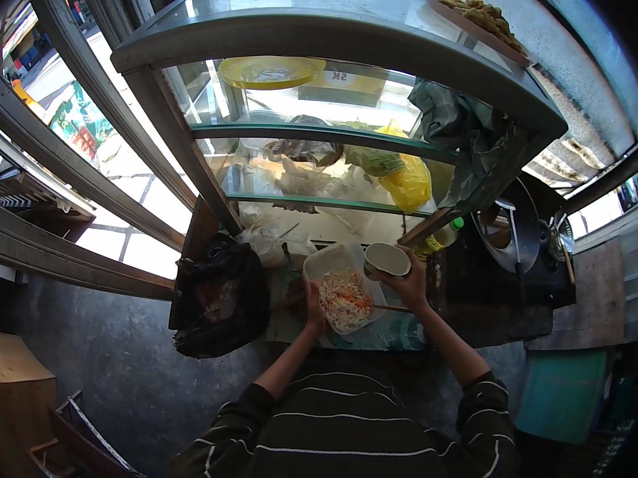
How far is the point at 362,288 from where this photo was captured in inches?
23.30

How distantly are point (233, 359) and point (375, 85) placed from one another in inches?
55.53

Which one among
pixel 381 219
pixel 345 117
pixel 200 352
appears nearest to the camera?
pixel 200 352

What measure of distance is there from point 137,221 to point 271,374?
37.9cm

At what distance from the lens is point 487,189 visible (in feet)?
0.788

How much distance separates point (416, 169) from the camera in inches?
20.61

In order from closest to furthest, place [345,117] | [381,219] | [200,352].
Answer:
[200,352], [345,117], [381,219]

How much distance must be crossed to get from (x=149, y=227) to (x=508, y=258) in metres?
0.906

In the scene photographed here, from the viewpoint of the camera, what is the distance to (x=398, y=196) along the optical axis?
0.462 m

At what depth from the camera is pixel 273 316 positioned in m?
0.623

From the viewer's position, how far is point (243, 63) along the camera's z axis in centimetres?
35.7

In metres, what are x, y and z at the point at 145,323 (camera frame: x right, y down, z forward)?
(-1.092, 0.538, 1.204)

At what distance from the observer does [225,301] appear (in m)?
0.486

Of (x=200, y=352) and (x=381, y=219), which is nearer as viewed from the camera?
(x=200, y=352)

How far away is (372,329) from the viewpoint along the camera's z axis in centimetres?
63.7

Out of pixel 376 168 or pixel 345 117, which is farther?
pixel 345 117

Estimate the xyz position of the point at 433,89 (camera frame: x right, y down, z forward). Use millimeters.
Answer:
(172, -219, 283)

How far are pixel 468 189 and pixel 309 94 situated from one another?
409mm

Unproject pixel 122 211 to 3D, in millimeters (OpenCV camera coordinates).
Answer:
(-331, -50, 315)

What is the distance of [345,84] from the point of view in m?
0.469

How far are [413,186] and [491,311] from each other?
0.551 m

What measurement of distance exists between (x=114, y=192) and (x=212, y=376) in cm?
129.8
